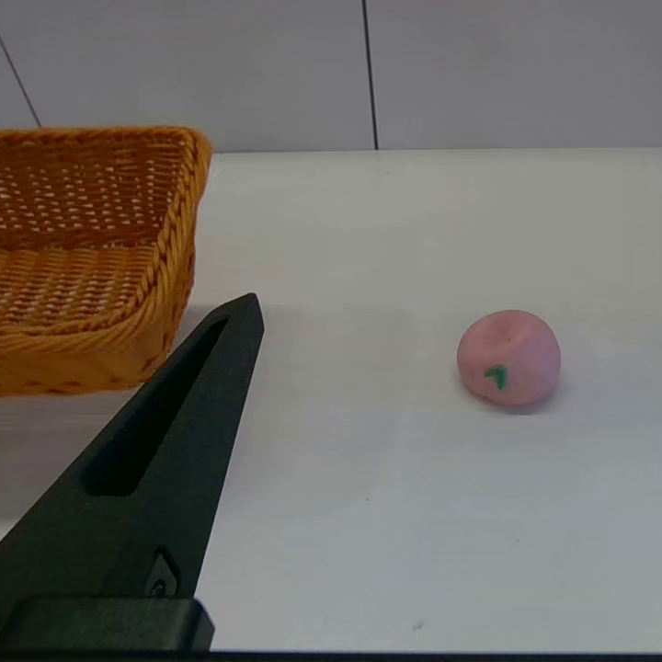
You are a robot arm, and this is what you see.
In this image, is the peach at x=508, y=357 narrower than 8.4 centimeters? Yes.
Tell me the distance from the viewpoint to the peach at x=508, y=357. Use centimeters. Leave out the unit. 34.7
